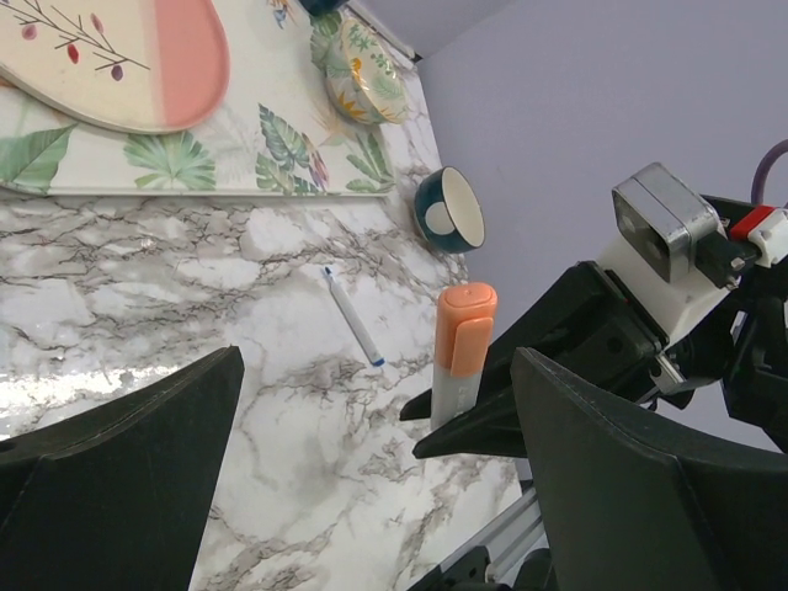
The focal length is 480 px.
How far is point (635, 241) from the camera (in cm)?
23.3
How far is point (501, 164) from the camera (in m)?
0.77
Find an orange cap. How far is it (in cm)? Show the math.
Pixel: (466, 307)
Edge pixels: (436, 326), (491, 331)
Apparent span = sqrt((491 - 436)^2 + (331 - 326)^2) = 55 px
Real span: about 2.2 cm
Distance from the camera = focal length * real span / apparent span = 480 * 2.2 / 55 = 19.2 cm
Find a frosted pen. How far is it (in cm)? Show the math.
Pixel: (335, 288)
Edge pixels: (324, 268), (379, 364)
Apparent span = sqrt((379 - 324)^2 + (364 - 268)^2) = 111 px
Real span: about 11.0 cm
Distance from the camera = focal length * real span / apparent span = 480 * 11.0 / 111 = 47.6 cm
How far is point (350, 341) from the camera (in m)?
0.47
